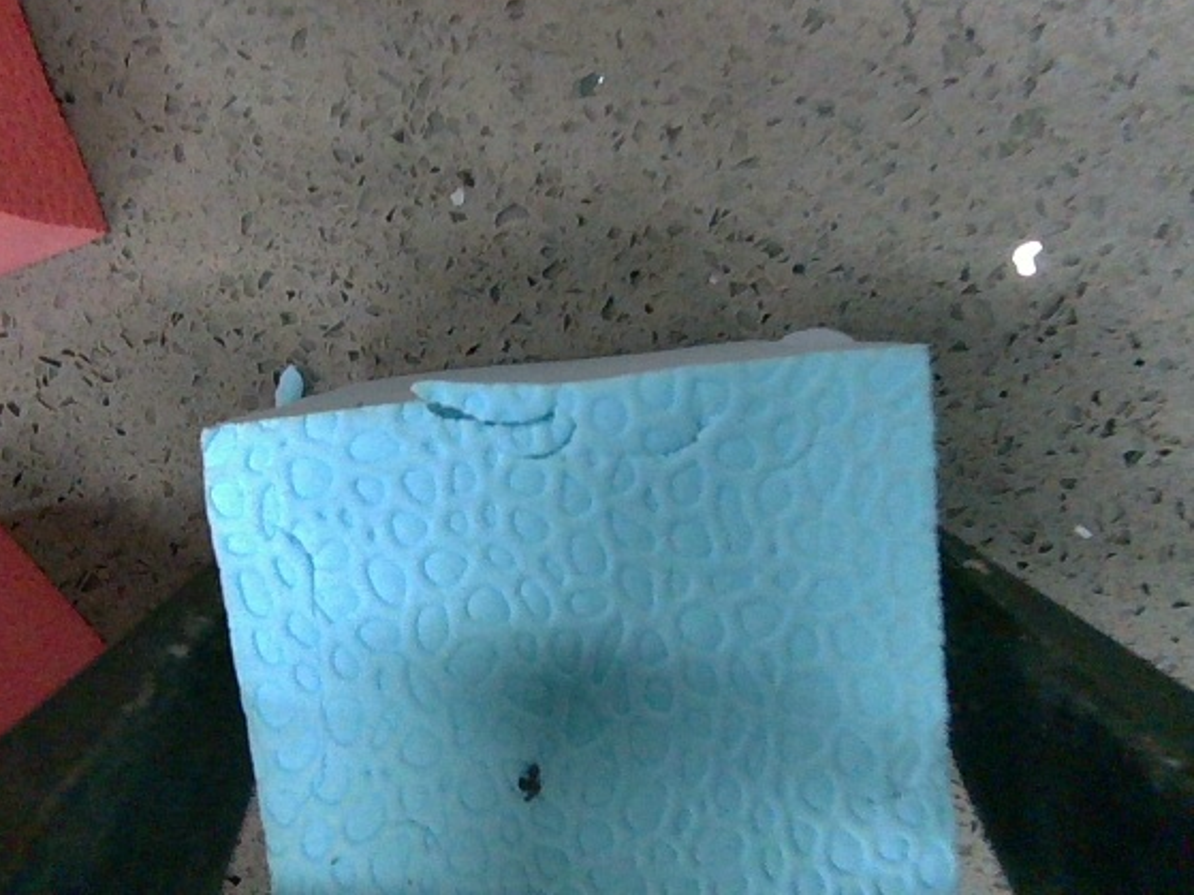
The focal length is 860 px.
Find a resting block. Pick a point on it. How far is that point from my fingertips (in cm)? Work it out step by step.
Where the fingertips would meet: at (595, 550), depth ≈ 10.2 cm
Resting block: at (588, 626), depth ≈ 6.6 cm
Forward = object depth − fingertip depth = 6.6 − 10.2 = -3.6 cm
Right of the fingertips ≈ -0.4 cm
Down from the fingertips ≈ -0.1 cm
Straight-line distance = √(forward² + right² + down²) = √((-3.6)² + (-0.4)² + (-0.1)²) = 3.6 cm
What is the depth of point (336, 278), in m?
0.126
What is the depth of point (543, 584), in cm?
6.6
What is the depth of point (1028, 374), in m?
0.126
